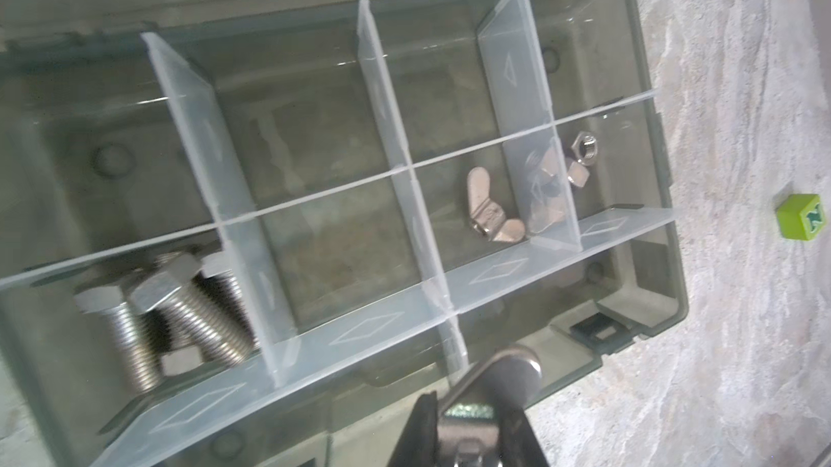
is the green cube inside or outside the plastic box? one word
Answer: outside
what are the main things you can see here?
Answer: divided plastic box, bolts, nuts, wing nuts, green cube
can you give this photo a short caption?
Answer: a gripper holds a metal piece over a clear divided box of hardware.
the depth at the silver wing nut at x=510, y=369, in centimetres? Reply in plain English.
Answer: The depth is 9.4 centimetres.
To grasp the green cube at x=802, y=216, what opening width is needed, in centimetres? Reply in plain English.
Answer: Roughly 4.3 centimetres.
